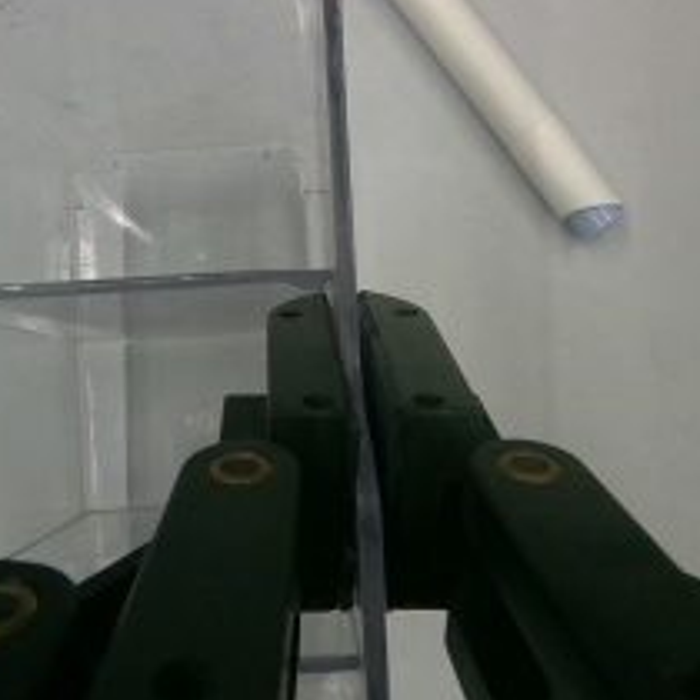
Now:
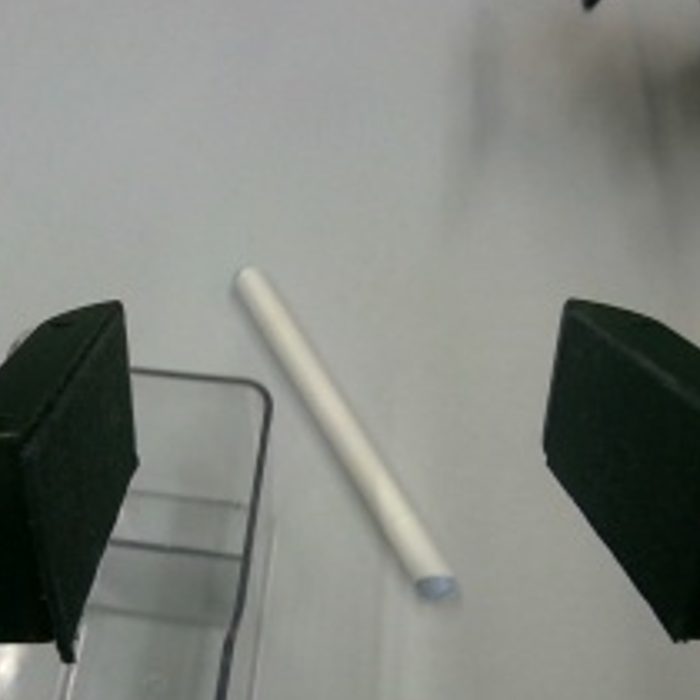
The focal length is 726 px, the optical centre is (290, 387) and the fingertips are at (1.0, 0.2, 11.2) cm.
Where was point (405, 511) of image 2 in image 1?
[540, 117]
